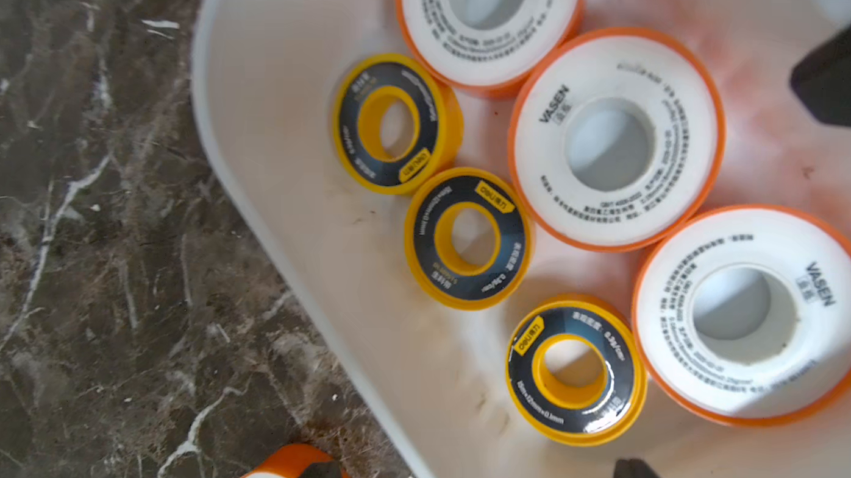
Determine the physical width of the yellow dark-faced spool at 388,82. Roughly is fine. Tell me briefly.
Approximately 0.06 meters.
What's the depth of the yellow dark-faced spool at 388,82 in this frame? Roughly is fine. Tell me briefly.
The camera is 0.17 meters from the yellow dark-faced spool at 388,82.
